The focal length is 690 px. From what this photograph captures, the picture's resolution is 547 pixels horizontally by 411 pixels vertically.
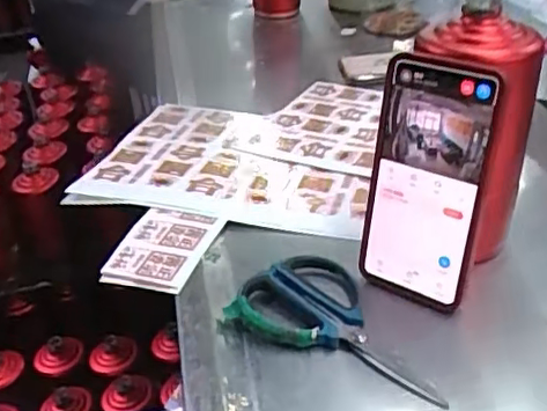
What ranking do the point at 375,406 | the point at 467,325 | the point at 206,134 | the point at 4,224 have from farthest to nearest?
the point at 4,224
the point at 206,134
the point at 467,325
the point at 375,406

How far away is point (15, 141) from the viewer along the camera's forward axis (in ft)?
4.128

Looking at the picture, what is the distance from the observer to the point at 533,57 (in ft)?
1.530

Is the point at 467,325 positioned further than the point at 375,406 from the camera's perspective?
Yes

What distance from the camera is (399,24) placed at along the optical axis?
1118 mm

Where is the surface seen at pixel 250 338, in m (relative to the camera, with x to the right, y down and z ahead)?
(-0.016, 0.091, 0.471)

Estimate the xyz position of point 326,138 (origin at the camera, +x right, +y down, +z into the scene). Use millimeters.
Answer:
(57, -71, 736)

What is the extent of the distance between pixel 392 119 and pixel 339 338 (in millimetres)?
154

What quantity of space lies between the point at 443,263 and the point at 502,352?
0.070 metres

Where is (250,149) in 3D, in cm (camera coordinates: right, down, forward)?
(-2.4, -5.7, 70.3)

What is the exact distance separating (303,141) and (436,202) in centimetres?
27.2

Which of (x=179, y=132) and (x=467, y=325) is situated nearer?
(x=467, y=325)

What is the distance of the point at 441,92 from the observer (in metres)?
0.455

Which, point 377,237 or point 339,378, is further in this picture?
point 377,237

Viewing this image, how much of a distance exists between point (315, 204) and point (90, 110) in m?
0.844

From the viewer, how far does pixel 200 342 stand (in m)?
0.471

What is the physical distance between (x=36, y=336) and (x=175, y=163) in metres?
0.653

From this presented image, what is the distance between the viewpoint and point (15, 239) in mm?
1142

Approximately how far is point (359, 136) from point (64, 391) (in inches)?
23.56

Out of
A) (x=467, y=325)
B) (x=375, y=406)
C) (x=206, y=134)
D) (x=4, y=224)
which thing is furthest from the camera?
(x=4, y=224)

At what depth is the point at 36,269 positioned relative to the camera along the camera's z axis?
1157mm

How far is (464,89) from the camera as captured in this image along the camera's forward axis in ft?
1.462

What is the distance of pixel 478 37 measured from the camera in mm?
471
